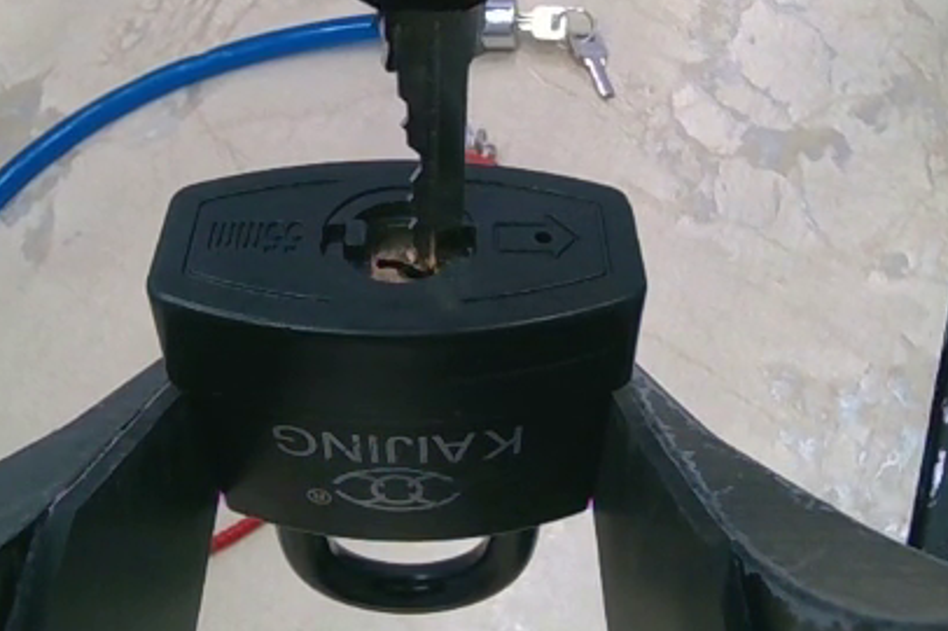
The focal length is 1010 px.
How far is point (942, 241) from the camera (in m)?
0.414
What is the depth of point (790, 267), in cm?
41.2
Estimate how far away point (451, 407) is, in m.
0.113
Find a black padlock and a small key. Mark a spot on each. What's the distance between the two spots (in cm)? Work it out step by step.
Black padlock: pixel (400, 389), depth ≈ 11.1 cm
Small key: pixel (580, 26), depth ≈ 49.4 cm
Difference across the image ≈ 12.7 cm
Depth difference = 49.4 - 11.1 = 38.3 cm
Total distance = √(difference across the image² + depth difference²) = √(12.7² + 38.3²) = 40.4 cm
